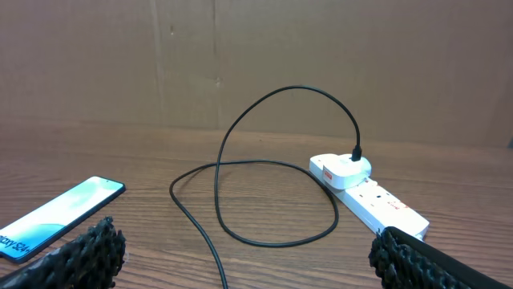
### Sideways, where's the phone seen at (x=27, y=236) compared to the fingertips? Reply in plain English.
The lateral move that lines the hand up with the phone seen at (x=27, y=236) is 28.3 centimeters left.

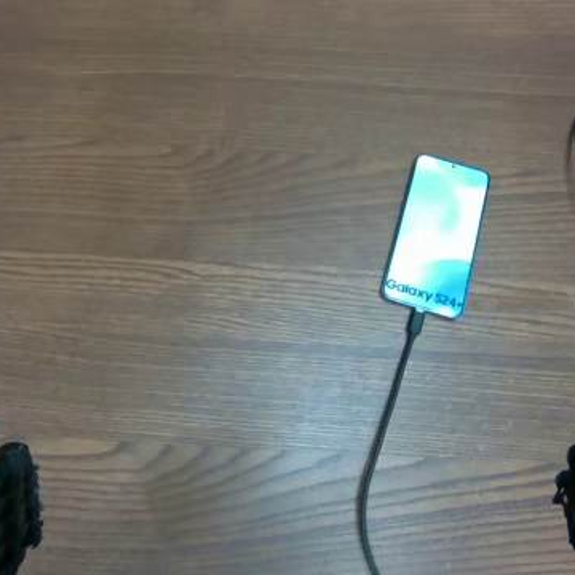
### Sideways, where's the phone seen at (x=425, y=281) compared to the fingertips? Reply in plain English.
The lateral move that lines the hand up with the phone seen at (x=425, y=281) is 12.6 centimeters right.

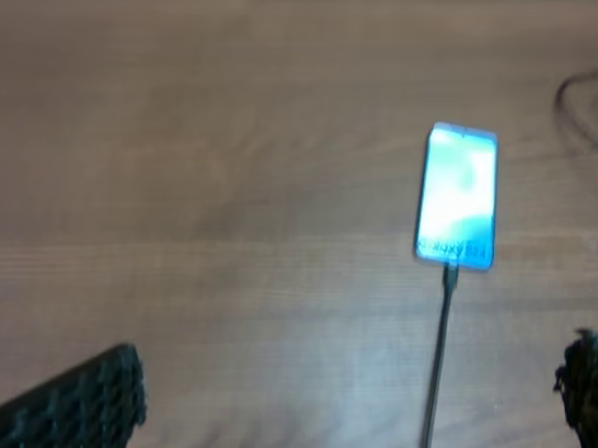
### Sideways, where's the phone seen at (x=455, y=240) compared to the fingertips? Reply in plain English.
The lateral move that lines the hand up with the phone seen at (x=455, y=240) is 11.0 centimeters right.

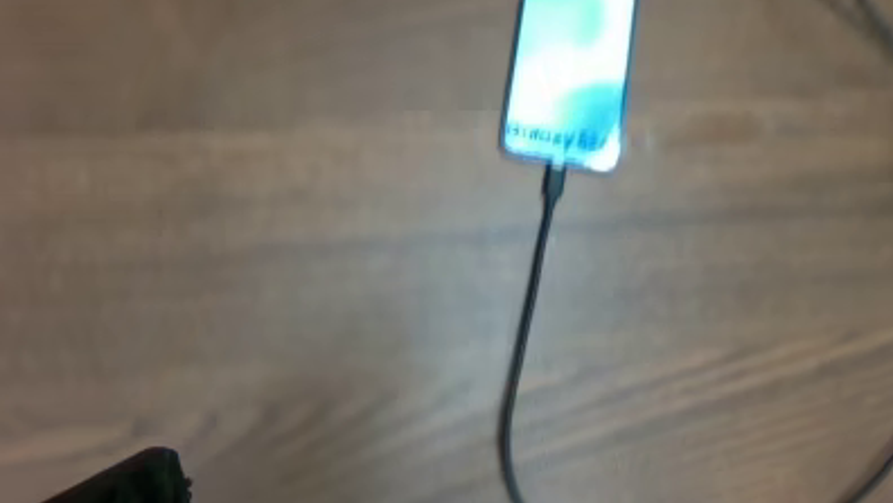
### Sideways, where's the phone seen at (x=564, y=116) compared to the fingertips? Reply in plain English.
The lateral move that lines the hand up with the phone seen at (x=564, y=116) is 1.3 centimeters right.

